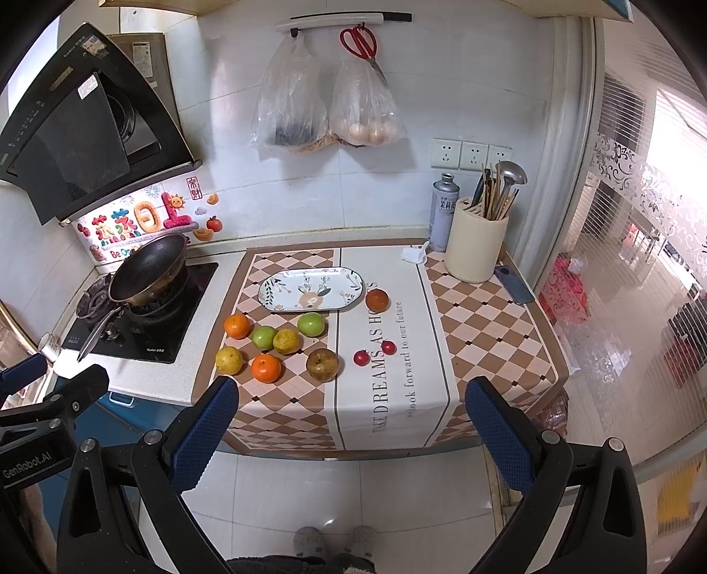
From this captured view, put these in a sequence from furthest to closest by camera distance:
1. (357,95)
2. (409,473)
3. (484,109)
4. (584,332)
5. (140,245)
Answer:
1. (409,473)
2. (140,245)
3. (584,332)
4. (484,109)
5. (357,95)

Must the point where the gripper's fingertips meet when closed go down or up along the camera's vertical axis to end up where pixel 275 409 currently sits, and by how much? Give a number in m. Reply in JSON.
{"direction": "down", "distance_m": 0.186}

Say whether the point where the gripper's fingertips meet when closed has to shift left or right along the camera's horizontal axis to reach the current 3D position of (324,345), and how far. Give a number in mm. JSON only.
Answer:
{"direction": "left", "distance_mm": 63}

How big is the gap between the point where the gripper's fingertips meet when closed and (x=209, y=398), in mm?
68

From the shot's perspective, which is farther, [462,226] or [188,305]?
[188,305]

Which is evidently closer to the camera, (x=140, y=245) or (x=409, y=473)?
(x=140, y=245)

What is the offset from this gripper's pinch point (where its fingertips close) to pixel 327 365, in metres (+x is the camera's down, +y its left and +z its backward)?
(0.090, 0.048, -0.388)

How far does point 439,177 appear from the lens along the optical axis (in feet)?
2.426

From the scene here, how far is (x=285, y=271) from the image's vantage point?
2.508 ft

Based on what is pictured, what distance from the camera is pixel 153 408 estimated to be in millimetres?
578

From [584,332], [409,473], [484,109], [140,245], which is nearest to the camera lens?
[484,109]

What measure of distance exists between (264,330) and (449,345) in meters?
0.420

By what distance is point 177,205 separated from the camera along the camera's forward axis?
76.7 centimetres

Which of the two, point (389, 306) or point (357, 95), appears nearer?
point (357, 95)

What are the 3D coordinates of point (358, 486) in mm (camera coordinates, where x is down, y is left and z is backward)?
(826, -29, -1006)

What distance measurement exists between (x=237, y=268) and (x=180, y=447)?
0.851 m

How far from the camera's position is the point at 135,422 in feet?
2.487

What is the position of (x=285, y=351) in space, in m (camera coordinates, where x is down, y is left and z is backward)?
(0.112, 0.144, -0.576)

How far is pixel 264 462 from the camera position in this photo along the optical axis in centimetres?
109.3

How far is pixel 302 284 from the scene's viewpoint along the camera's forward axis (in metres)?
0.750

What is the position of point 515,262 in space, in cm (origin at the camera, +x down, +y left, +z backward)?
(-12.9, -55.7, -80.7)

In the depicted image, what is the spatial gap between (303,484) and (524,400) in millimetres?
992

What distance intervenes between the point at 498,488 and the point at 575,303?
90.0cm

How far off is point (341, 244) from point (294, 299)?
0.275 m

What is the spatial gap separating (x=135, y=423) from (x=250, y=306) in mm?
800

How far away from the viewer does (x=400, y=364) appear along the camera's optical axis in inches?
22.28

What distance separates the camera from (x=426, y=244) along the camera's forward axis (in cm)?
79.3
